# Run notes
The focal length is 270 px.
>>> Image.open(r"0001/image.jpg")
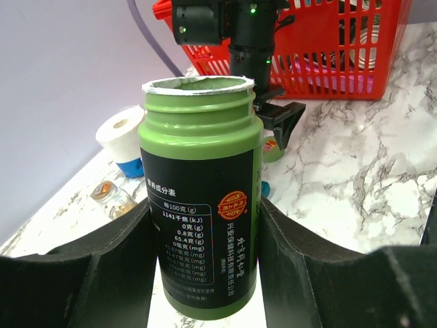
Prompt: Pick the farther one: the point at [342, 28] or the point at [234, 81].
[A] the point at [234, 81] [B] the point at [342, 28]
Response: B

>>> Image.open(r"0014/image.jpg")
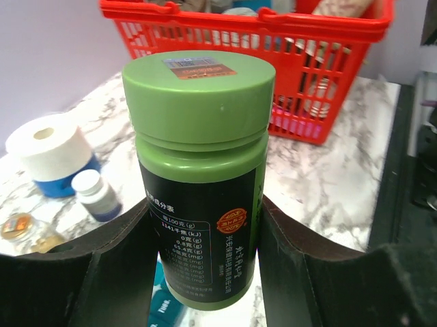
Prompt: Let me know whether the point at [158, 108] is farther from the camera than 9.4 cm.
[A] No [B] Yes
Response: A

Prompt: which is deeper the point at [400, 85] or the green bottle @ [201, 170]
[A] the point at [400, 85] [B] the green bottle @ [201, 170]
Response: A

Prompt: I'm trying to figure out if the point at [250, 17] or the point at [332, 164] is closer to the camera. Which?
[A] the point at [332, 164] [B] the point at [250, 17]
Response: B

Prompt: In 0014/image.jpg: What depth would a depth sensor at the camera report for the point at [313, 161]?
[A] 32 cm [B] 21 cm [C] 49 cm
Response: C

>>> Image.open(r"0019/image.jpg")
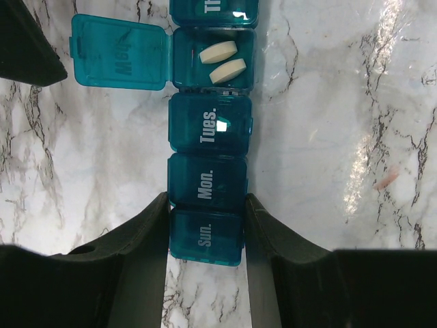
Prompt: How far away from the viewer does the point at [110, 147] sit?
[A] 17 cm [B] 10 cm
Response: A

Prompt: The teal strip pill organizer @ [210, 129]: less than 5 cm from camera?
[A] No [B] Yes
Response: A

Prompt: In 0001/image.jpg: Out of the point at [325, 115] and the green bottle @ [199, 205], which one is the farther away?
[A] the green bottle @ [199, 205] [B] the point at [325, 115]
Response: B

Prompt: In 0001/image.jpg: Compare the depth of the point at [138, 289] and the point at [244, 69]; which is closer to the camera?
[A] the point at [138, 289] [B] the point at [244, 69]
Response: A

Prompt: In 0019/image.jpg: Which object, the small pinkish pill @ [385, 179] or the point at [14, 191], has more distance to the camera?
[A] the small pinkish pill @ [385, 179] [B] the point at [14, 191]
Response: B

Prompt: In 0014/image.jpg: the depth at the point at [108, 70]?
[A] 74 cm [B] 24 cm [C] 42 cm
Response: A

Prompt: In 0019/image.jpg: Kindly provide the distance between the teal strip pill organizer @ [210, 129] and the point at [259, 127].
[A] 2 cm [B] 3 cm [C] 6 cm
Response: B

